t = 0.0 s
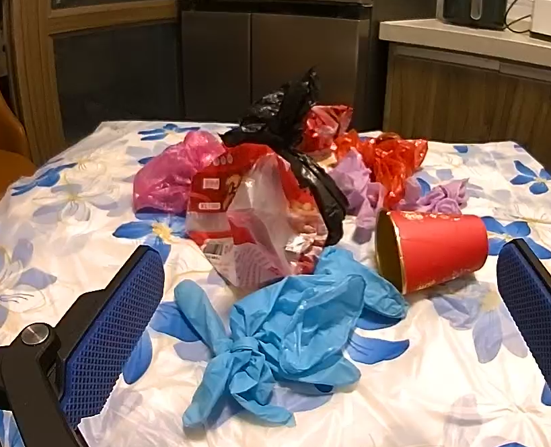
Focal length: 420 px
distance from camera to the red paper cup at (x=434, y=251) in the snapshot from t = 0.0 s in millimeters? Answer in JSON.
{"answer_mm": 303}

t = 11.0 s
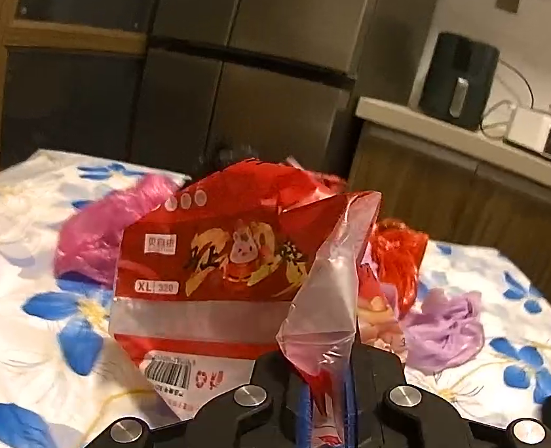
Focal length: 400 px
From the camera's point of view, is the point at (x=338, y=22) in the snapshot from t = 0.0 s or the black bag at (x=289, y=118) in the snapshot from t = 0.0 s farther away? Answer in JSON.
{"answer": "point at (x=338, y=22) in the snapshot from t = 0.0 s"}

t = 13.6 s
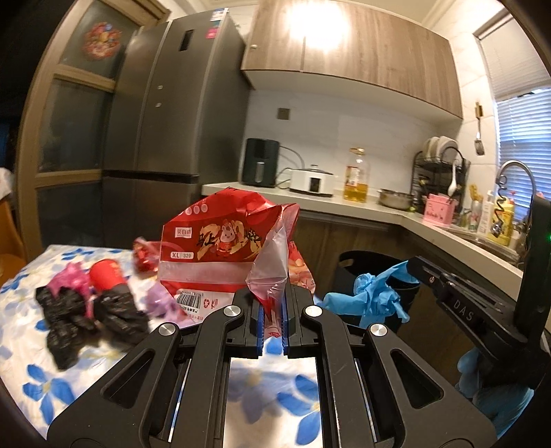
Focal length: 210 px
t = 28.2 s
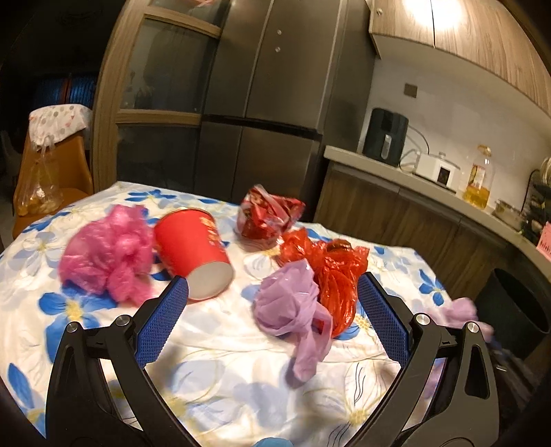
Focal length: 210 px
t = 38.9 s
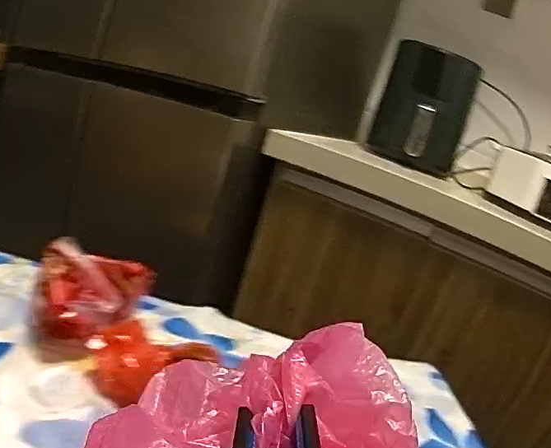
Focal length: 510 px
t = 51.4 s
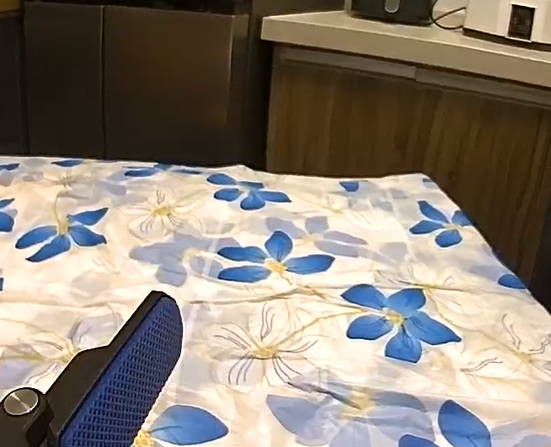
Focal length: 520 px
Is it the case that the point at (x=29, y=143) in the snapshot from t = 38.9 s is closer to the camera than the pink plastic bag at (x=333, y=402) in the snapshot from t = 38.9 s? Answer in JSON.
{"answer": false}

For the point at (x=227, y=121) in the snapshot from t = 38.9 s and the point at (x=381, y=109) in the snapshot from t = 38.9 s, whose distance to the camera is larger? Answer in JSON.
{"answer": "point at (x=381, y=109) in the snapshot from t = 38.9 s"}

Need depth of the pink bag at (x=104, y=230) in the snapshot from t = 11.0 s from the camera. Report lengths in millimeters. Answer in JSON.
{"answer_mm": 267}

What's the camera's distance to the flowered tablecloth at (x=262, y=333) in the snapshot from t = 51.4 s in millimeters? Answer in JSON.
{"answer_mm": 376}

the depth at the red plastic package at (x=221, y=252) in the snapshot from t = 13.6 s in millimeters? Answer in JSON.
{"answer_mm": 141}

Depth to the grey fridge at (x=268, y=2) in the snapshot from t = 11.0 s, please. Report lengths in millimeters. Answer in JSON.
{"answer_mm": 918}

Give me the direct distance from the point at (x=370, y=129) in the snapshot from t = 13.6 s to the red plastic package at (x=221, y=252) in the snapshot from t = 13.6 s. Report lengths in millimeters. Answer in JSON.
{"answer_mm": 1556}

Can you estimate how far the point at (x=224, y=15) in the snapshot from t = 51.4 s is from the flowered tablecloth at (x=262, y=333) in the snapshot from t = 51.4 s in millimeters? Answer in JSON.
{"answer_mm": 760}

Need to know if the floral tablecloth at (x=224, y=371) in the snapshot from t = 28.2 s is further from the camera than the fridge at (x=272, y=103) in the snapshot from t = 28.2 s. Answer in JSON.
{"answer": false}

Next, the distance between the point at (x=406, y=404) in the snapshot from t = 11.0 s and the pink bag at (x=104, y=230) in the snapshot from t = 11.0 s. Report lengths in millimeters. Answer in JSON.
{"answer_mm": 246}

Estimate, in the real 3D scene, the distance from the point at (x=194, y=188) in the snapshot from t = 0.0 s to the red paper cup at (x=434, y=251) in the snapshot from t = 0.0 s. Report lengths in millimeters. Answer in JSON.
{"answer_mm": 225}

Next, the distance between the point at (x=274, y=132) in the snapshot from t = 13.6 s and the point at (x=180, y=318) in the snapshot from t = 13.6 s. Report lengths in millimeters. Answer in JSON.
{"answer_mm": 1402}

